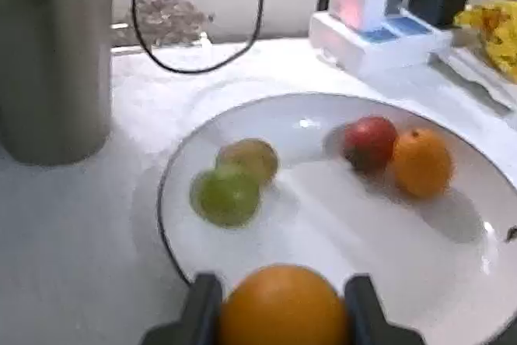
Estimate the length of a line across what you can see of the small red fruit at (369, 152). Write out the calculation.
Actual span ≈ 3.1 cm
Edges: (368, 173), (371, 116)
Apparent span = sqrt((371 - 368)^2 + (173 - 116)^2) = 57 px
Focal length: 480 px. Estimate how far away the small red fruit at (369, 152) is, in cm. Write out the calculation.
Depth = focal length * actual span / apparent span = 480 * 3.1 / 57 = 26.1 cm
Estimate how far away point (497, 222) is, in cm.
22.4
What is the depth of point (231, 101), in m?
0.317
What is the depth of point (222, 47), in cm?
36.8
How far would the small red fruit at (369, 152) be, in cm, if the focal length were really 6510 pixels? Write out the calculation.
Depth = focal length * actual span / apparent span = 6510 * 3.1 / 57 = 354.1 cm
